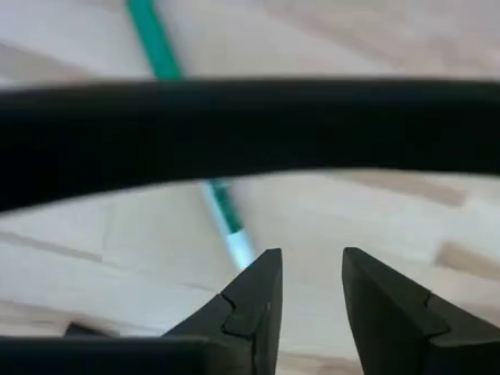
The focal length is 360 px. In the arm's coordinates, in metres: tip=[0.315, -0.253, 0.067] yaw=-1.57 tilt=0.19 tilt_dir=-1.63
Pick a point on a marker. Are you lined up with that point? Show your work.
Marker: at (148, 23)
Going straight down, the gripper lands at: (274, 189)
Gap right in the picture ≈ -0.050 m
Gap up in the picture ≈ 0.074 m
Picture right, in the arm's axes = (cos(yaw), sin(yaw)) = (cos(-1.57), sin(-1.57)) = (0.001, -1.000)
Picture up, in the arm's axes = (-sin(yaw), cos(yaw)) = (1.000, 0.001)
Move = gap right × picture right + gap up × picture up = -0.050 × (0.001, -1.000) + 0.074 × (1.000, 0.001) = (0.074, 0.050) m
Target = tip + move = (0.315, -0.253) + (0.074, 0.050) = (0.389, -0.203) m
Length of the move = √(0.074² + 0.050²) = 0.089 m
Lined up (within 0.02 m)? 0.089 ≥ 0.02, so no
